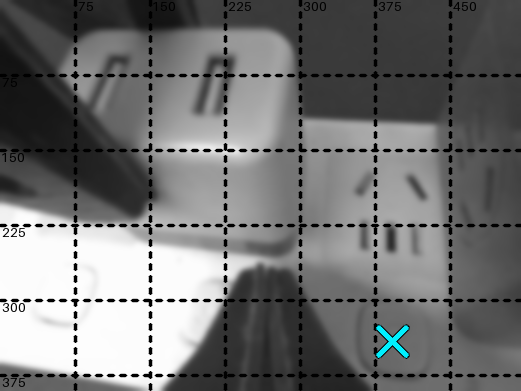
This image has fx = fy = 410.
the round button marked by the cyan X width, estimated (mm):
15
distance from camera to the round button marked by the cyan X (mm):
92
